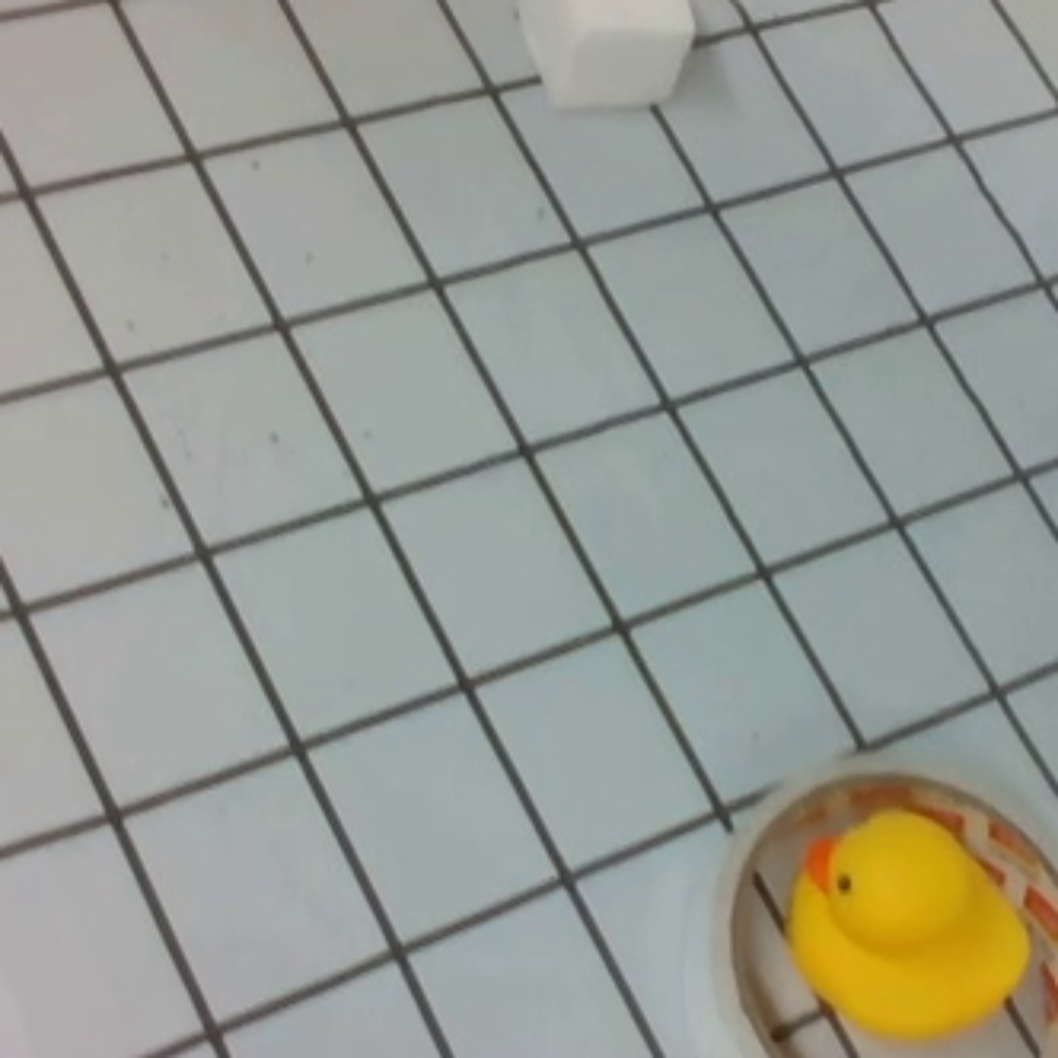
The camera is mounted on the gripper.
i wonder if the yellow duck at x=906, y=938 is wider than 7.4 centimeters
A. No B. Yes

A. No

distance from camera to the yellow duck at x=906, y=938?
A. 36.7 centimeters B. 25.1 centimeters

A. 36.7 centimeters

